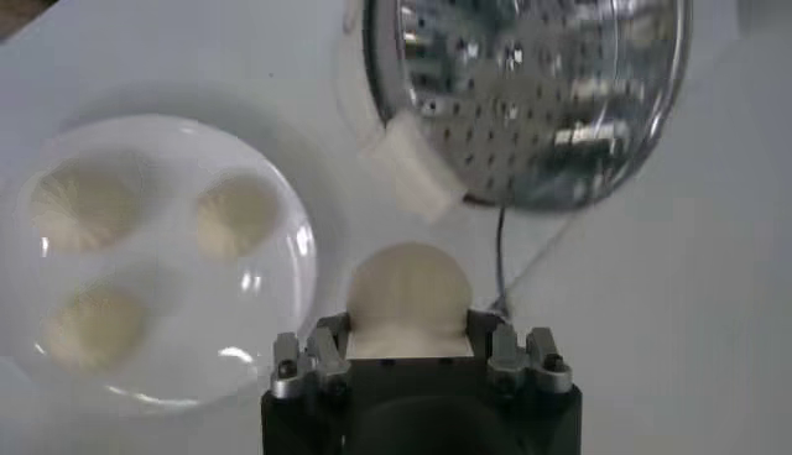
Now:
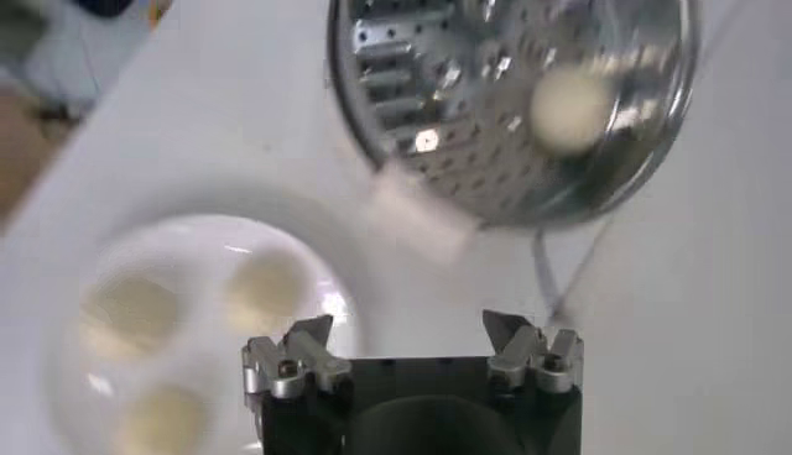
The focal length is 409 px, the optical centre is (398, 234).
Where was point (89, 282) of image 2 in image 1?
[51, 158]
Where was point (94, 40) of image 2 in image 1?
out of view
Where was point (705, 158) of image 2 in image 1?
[646, 195]
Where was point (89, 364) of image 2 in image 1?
[30, 244]
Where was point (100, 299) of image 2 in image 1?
[59, 179]
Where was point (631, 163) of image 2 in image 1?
[600, 173]
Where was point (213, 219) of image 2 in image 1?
[201, 128]
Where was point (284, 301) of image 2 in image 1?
[251, 227]
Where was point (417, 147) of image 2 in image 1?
[425, 110]
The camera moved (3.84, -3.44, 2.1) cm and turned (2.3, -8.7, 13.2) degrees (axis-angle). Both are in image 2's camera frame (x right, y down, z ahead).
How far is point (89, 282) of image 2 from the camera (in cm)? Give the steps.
Match in image 1: (51, 158)
Lens distortion: small
Without the rotation = (51, 158) rotated by (-2.3, 8.7, -13.2) degrees = (141, 247)
Shift in x = 141 - 89 = 52 px
Pixels from centre = 141 - 398 = -257 px
Depth = (focal length * move right - pixels from centre * move ahead) / shift = (409 * 3.84 - (-257) * 2.1) / 52 = (1570.56 - (-539.7)) / 52 = 2110.26 / 52 = 40.6 cm
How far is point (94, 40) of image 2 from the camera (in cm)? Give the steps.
Match in image 1: out of view, so can't triangulate
Depth by eye: about 82.1 cm
